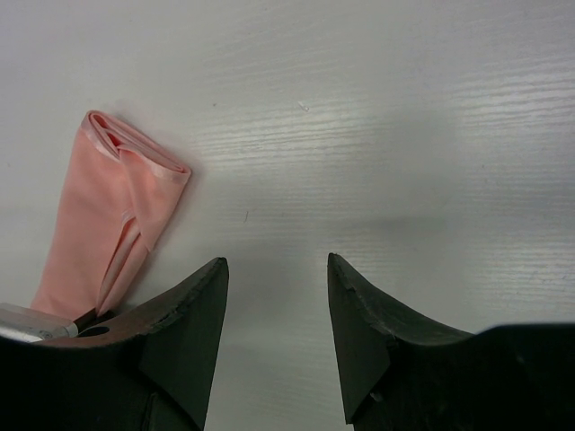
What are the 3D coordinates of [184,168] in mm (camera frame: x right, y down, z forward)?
(-70, -33, 236)

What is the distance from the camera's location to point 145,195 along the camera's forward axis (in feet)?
0.79

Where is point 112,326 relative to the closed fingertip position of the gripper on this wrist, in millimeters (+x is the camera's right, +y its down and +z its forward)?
(-34, 5, -71)

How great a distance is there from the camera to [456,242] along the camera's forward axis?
0.20 meters

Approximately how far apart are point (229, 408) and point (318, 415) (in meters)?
0.07

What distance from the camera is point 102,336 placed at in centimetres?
6.9

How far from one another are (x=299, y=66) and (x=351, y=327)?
16.3 cm

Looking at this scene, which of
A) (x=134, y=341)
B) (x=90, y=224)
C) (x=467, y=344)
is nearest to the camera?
(x=467, y=344)

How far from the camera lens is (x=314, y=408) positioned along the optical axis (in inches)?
9.87

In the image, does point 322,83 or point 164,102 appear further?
point 164,102

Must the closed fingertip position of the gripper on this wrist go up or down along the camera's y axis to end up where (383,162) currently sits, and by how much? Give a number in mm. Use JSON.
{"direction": "up", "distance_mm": 50}

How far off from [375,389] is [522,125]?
0.541ft

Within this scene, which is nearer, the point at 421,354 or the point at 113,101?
the point at 421,354

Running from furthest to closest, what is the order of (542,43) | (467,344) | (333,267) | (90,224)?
(90,224), (542,43), (333,267), (467,344)

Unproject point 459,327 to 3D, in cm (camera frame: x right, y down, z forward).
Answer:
(9.9, 6.3, 20.4)

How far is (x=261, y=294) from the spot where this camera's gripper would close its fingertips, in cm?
10.4

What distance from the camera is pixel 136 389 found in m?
0.06

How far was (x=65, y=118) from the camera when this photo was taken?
0.912 ft

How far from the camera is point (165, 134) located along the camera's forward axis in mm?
248

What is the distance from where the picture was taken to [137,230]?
0.815 feet

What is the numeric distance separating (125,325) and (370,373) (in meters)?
0.05

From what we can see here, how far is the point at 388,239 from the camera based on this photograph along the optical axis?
208 millimetres

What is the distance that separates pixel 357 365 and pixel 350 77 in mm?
161

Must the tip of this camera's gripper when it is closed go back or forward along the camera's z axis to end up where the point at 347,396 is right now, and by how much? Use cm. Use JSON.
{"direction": "back", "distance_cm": 4.7}

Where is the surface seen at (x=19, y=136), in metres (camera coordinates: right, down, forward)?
(-0.231, -0.070, 0.300)

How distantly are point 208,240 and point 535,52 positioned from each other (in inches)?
8.49

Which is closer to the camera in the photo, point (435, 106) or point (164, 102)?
point (435, 106)
